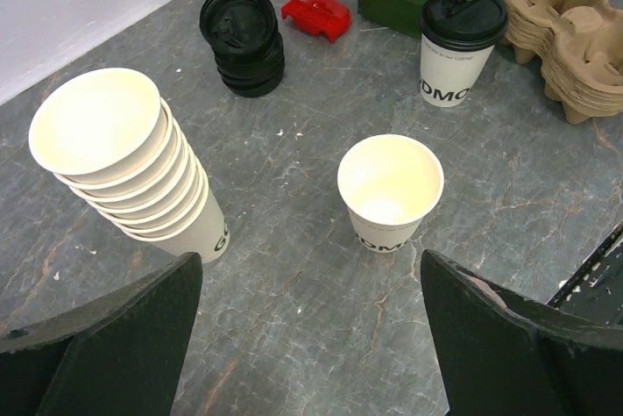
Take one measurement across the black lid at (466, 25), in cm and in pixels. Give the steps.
Actual size ≈ 8.5 cm
Edges: (421, 25), (506, 25)
Size in pixels = 506 - 421 = 85 px
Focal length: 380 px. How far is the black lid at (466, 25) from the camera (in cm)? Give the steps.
Distance = focal length × actual size / size in pixels = 380 × 8.5 / 85 = 38.0 cm
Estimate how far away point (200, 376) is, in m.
0.375
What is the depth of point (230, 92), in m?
0.530
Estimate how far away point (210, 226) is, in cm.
36.6
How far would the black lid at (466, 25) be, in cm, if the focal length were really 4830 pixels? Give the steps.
Distance = focal length × actual size / size in pixels = 4830 × 8.5 / 85 = 483.0 cm
